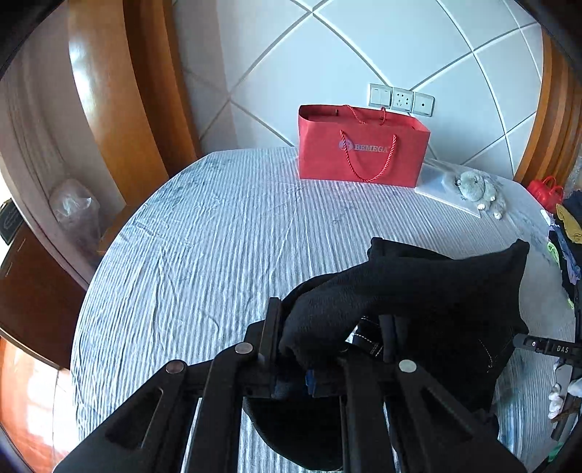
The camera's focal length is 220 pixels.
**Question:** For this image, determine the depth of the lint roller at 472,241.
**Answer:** not visible

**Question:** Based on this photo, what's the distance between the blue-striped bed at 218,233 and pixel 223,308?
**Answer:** approx. 15.1 centimeters

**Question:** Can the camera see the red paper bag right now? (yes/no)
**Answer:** yes

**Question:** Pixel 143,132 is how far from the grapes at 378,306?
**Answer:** not in this picture

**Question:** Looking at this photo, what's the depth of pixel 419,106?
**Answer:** approx. 58.7 centimeters

